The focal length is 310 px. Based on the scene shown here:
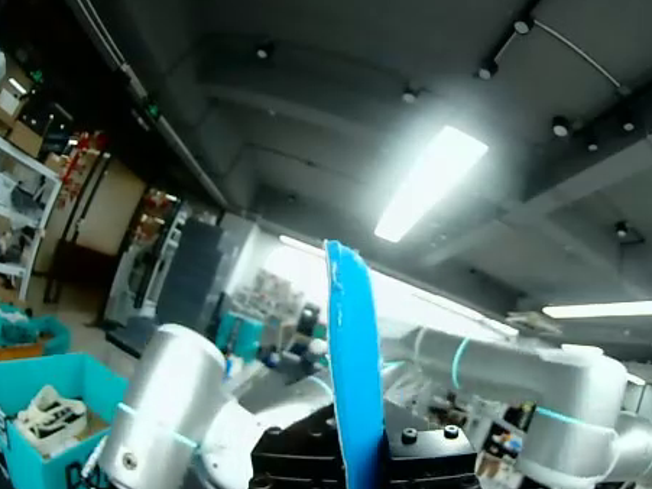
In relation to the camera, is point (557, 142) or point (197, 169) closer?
point (557, 142)

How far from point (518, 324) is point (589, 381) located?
703.7 cm

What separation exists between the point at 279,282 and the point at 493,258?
14.678 ft

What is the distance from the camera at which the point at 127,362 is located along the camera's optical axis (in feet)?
4.174

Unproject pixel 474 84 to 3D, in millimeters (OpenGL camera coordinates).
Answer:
(1180, 1425, -2124)

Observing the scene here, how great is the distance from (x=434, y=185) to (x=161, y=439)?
239.9 cm

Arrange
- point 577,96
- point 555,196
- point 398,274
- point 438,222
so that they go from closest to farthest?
point 577,96 → point 555,196 → point 438,222 → point 398,274

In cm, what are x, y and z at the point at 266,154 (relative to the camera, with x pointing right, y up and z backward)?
(-103.5, 156.8, -504.5)

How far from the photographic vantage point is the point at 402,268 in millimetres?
6128

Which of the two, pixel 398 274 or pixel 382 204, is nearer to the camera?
pixel 382 204

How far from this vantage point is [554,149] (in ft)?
7.253

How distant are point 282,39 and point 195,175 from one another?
318.4cm

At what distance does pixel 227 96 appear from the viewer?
3.136 meters

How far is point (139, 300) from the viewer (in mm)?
3605

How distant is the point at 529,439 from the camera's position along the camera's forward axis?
264mm

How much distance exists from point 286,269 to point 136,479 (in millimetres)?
6648

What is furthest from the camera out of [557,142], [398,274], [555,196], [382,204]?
[398,274]

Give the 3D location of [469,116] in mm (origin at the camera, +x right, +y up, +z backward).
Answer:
(1282, 1269, -2488)

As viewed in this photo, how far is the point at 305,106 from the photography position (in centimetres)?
290.1

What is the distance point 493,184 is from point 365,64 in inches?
72.64

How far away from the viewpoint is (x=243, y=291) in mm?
6699

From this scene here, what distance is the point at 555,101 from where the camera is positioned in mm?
1765

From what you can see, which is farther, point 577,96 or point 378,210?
point 378,210
